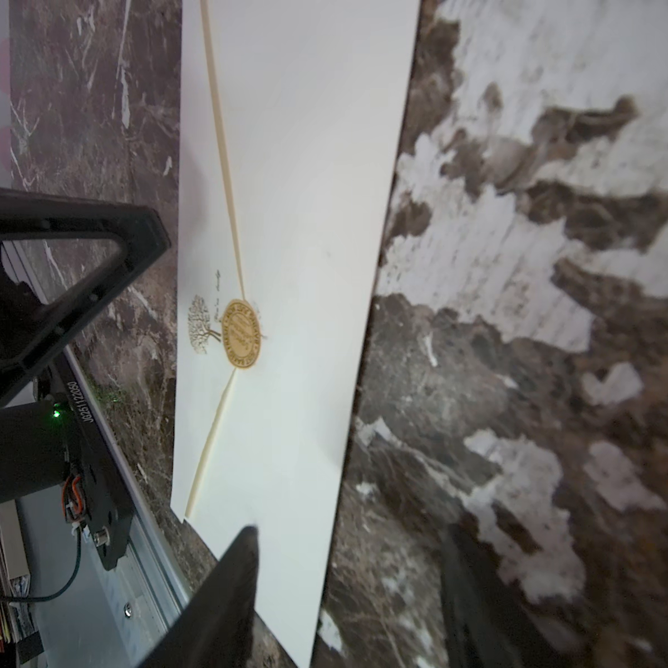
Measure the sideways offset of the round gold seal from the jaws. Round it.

4 cm to the left

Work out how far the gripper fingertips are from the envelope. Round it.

13 cm

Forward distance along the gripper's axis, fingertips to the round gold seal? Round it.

7 cm

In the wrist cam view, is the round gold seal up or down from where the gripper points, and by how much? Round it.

3 cm up

